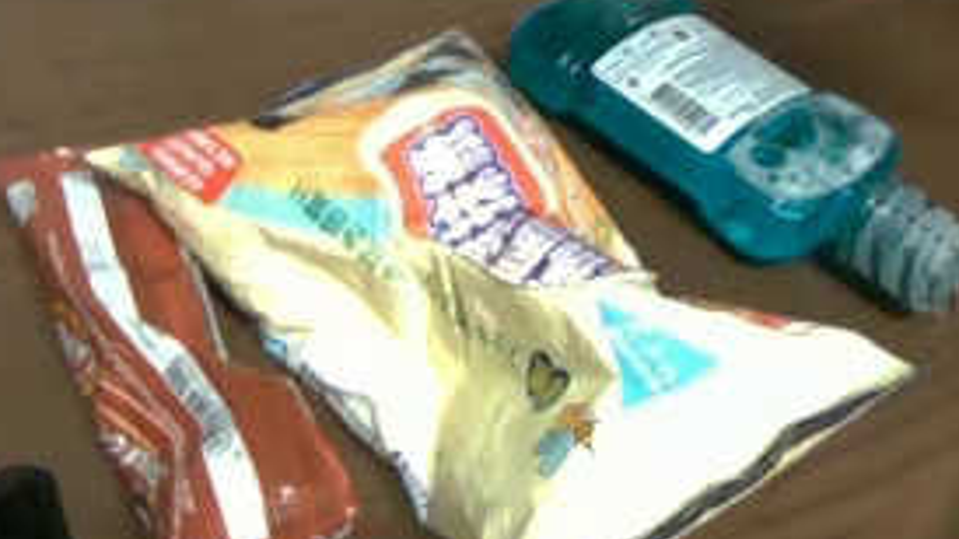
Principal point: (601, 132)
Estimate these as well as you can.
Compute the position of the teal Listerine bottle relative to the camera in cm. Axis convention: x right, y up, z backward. (5.4, -0.6, -36.7)
